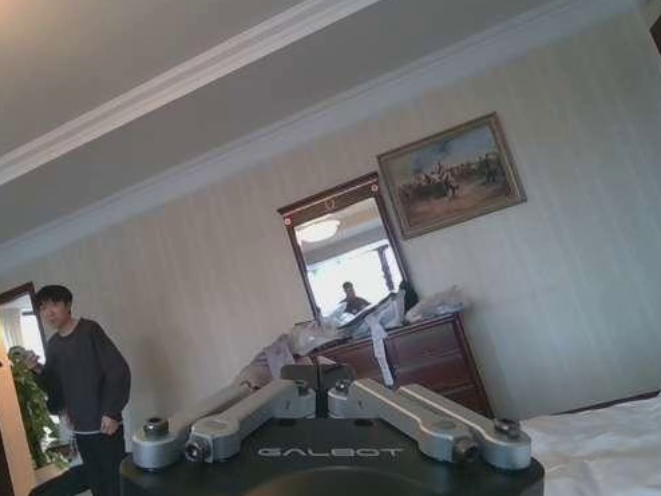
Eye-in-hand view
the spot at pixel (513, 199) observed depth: 3.43 m.
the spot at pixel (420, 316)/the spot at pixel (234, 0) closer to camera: The spot at pixel (234, 0).
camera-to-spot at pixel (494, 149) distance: 3.47 m.
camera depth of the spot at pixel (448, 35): 3.35 m.
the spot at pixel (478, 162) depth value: 3.49 m.
